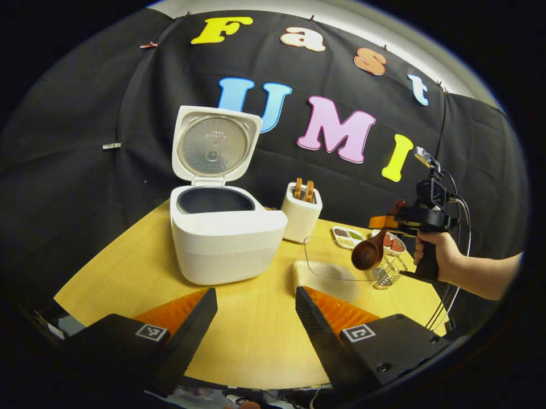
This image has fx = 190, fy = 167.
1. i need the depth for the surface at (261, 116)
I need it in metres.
0.706 metres
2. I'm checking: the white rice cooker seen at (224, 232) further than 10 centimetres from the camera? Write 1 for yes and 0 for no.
1
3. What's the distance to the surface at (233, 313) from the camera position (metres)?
0.300 metres
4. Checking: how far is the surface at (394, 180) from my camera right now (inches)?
32.6 inches
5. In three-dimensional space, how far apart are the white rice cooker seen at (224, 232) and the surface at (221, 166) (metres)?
0.306 metres
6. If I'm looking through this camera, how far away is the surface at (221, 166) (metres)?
0.519 metres
